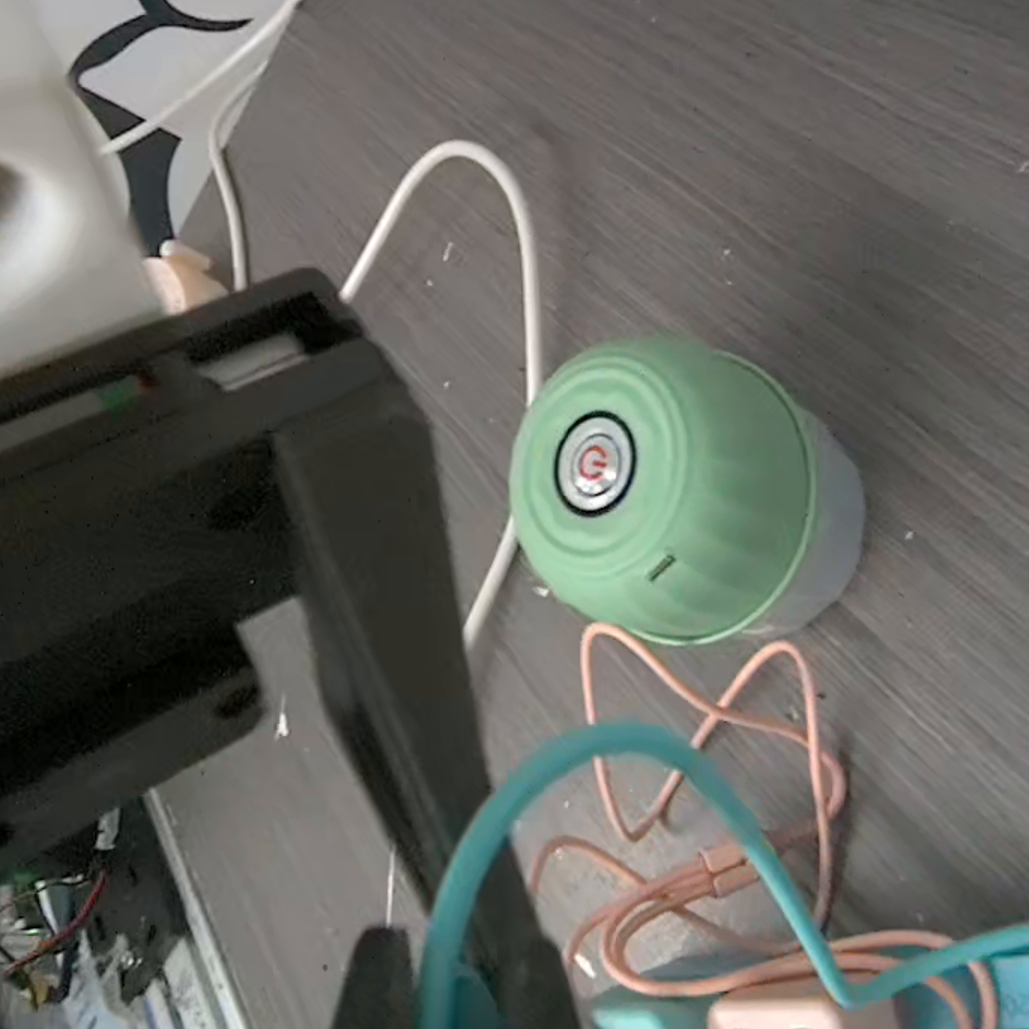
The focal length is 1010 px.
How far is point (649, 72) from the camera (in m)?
0.459
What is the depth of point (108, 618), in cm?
12.9
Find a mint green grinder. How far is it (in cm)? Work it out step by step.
Pixel: (682, 484)
Opposite edges: (632, 630), (743, 361)
Apparent span = √((743 − 632)² + (630 − 361)²) = 291 px
True span ≈ 8.0 cm
Distance from the camera = focal length × true span / apparent span = 1010 × 8.0 / 291 = 27.8 cm
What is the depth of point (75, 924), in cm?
57.5
